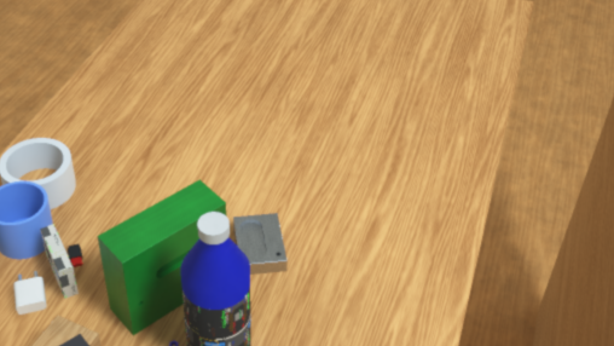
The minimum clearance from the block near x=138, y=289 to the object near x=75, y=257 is 8 cm.
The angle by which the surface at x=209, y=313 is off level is 90°.
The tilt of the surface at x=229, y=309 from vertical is 0°.
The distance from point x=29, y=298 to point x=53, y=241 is 7 cm.
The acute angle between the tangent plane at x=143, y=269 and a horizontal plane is 90°.
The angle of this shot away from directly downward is 47°.
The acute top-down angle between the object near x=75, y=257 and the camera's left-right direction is 70°.
